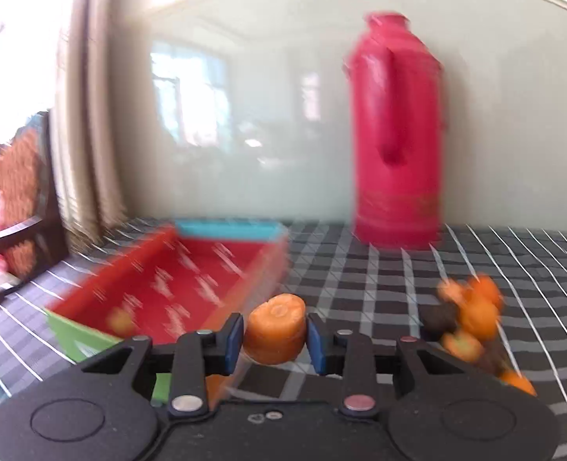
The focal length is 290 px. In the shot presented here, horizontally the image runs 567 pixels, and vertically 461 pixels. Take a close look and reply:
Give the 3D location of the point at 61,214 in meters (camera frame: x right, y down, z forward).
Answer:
(-0.600, -0.056, 0.623)

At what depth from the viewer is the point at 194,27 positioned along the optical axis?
51.6cm

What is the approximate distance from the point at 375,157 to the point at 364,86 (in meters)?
0.10

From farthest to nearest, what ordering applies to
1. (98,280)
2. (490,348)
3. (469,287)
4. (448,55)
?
(448,55), (98,280), (469,287), (490,348)

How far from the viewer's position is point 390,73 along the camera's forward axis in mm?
306

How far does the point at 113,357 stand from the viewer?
7.1cm

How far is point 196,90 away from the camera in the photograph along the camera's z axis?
562mm

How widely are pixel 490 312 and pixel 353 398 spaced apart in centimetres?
20.8

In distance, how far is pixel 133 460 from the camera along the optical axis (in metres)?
0.03

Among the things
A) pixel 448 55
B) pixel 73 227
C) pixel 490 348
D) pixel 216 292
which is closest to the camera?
pixel 490 348

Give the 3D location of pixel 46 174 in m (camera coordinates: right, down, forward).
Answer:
(-0.662, -0.174, 0.611)

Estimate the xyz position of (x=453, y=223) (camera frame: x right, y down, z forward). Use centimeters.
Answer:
(31.8, -1.8, 48.3)

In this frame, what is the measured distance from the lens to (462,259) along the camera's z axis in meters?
0.35

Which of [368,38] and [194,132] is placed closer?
[368,38]

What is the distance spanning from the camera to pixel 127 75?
0.60 m

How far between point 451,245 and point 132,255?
0.44m

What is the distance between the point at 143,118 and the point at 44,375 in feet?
2.02

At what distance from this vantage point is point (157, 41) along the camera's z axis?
1.795 feet

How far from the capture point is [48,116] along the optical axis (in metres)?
0.58

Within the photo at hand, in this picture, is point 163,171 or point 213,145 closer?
point 213,145

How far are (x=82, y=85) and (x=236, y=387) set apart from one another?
28.32 inches

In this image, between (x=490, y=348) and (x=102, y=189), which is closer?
(x=490, y=348)

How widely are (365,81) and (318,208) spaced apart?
277 mm
